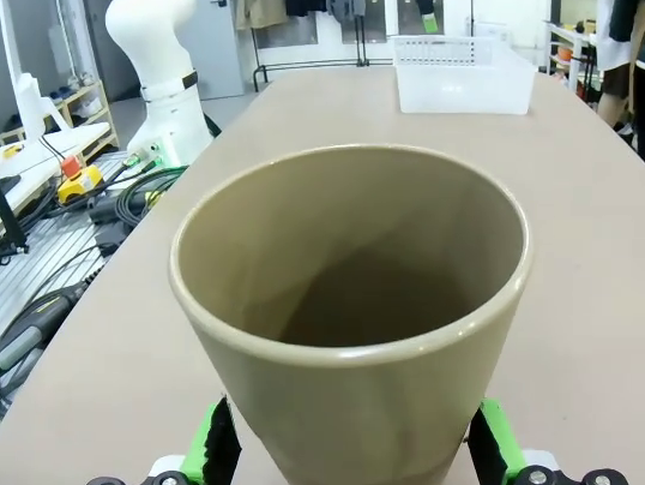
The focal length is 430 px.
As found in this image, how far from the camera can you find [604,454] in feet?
0.601

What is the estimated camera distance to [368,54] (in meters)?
3.690

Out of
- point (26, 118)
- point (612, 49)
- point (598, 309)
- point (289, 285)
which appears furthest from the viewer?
point (612, 49)

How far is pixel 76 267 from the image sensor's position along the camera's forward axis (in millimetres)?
647

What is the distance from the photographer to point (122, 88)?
180.12 inches

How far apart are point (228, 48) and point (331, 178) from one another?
390.9 cm

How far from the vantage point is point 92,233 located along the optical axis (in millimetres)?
727

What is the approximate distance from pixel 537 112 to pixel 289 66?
369.2 cm

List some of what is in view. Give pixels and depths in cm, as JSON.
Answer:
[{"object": "cup", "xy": [355, 318], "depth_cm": 15.2}]

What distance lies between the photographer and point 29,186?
833 millimetres

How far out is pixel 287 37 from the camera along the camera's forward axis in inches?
148.30

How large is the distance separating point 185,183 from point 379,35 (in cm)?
360.1

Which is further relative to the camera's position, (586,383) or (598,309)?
(598,309)

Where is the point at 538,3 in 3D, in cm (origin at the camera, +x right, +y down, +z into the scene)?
(183.6, -212.5, 307.9)

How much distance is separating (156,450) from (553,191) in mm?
420

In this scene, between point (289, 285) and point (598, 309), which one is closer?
point (289, 285)

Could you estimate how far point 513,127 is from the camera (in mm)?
552

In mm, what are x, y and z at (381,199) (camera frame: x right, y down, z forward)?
(18, -13, 131)
